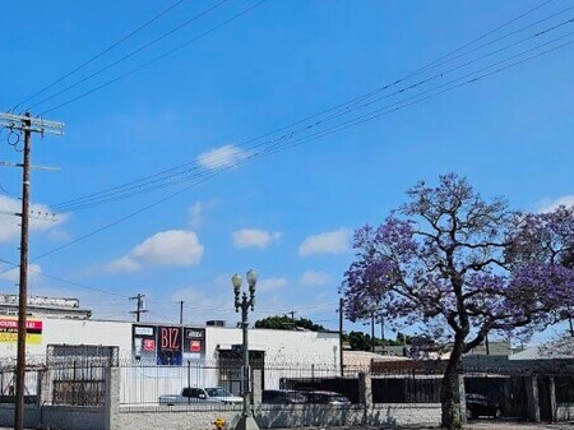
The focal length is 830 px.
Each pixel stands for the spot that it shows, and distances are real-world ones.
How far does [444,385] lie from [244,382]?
426 inches

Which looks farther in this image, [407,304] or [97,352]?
[97,352]

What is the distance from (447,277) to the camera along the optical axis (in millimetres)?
32860

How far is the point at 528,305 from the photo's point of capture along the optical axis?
32.3 metres

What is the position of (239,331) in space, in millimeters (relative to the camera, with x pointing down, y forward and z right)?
(8255, 58428, -3389)

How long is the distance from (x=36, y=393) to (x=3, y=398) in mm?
3033

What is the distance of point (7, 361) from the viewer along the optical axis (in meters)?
42.1

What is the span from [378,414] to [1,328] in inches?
938

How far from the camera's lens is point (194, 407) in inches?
1267

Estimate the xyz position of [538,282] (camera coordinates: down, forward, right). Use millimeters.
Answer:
(2542, 31675, 9276)

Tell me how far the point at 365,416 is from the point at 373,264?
7613 millimetres

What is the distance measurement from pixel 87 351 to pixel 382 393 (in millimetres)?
20163

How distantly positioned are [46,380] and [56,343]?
16687 mm

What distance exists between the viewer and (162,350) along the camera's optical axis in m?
54.9

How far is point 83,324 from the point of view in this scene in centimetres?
5204

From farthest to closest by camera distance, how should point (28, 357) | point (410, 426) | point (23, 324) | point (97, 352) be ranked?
point (97, 352)
point (28, 357)
point (410, 426)
point (23, 324)

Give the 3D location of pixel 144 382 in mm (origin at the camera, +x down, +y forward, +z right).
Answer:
(6744, 32732, -5718)

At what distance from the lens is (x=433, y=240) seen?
33.1 meters

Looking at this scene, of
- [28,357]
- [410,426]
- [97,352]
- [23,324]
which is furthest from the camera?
[97,352]

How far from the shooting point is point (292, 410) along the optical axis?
33.5 meters

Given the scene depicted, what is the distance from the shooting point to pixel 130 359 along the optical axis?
52.0 meters

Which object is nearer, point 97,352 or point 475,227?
point 475,227

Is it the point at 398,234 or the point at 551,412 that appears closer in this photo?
the point at 398,234
